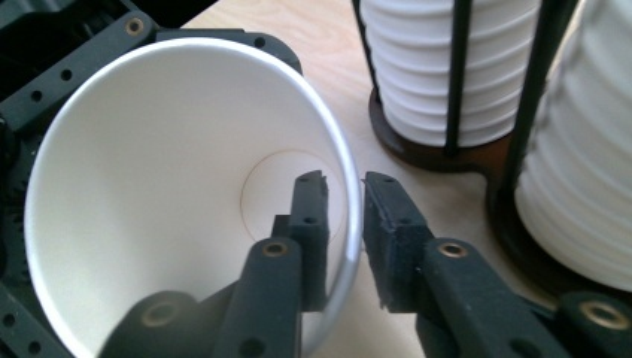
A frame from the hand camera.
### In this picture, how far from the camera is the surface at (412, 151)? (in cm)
19.8cm.

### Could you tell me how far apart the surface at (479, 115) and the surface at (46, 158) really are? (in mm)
174mm.

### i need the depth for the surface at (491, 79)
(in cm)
14.6cm.

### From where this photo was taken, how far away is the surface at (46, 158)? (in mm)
79mm.

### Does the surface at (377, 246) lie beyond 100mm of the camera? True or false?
False.

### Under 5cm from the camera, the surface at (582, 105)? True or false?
False.

